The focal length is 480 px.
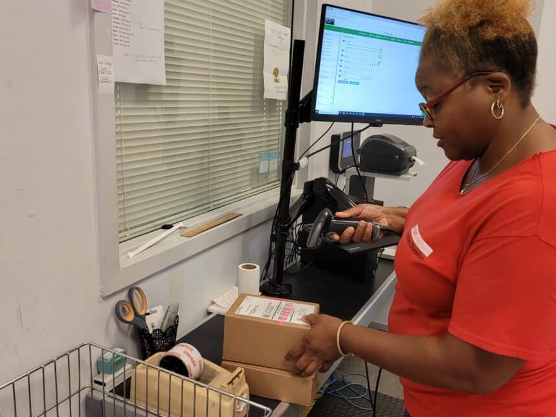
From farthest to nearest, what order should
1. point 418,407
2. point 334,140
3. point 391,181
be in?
1. point 391,181
2. point 334,140
3. point 418,407

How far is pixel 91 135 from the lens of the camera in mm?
1032

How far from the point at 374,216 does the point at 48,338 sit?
92 cm

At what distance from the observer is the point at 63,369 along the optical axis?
105cm

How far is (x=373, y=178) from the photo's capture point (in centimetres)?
218

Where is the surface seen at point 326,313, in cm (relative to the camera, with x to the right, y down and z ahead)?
(15, 32, 147)

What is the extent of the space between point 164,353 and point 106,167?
438 millimetres

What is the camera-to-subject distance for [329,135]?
2.21 metres

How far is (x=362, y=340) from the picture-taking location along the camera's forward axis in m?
0.90

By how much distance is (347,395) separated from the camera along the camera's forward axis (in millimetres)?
2253

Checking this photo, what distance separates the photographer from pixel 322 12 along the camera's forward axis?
4.62ft

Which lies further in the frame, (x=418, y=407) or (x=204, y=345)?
(x=204, y=345)

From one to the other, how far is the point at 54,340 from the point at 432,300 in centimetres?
78

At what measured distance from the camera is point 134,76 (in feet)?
3.92

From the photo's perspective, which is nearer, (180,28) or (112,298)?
(112,298)

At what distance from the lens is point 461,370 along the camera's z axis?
75 cm

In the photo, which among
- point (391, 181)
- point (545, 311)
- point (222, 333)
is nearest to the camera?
point (545, 311)

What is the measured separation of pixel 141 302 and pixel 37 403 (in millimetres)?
305

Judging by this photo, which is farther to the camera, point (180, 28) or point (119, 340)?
point (180, 28)

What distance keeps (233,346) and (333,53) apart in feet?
3.08

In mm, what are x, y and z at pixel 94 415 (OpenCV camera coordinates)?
(-419, 474, 1107)

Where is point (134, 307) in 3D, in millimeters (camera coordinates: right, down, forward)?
(-350, 242, 1181)

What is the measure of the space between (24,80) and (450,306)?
0.88m
